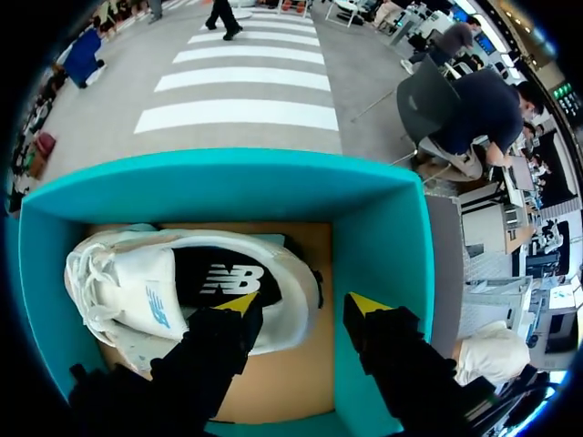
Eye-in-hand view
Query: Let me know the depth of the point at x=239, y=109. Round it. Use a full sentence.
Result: Relative to the camera, the point at x=239, y=109 sits at a depth of 1.05 m.
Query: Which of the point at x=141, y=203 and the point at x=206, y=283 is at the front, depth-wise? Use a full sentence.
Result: Comparing the point at x=141, y=203 with the point at x=206, y=283, the nearer to the camera is the point at x=141, y=203.
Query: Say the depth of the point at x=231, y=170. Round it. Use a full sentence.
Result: The range from the camera to the point at x=231, y=170 is 0.08 m.
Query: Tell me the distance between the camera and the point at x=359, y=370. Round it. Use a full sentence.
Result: The point at x=359, y=370 is at a depth of 0.14 m.
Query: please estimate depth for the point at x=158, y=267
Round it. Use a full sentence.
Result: The range from the camera to the point at x=158, y=267 is 0.08 m.
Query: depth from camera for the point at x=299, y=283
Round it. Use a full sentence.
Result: From the viewpoint of this photo, the point at x=299, y=283 is 0.10 m away.
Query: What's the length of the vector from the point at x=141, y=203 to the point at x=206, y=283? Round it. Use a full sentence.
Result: The real-world distance between the point at x=141, y=203 and the point at x=206, y=283 is approximately 0.08 m.
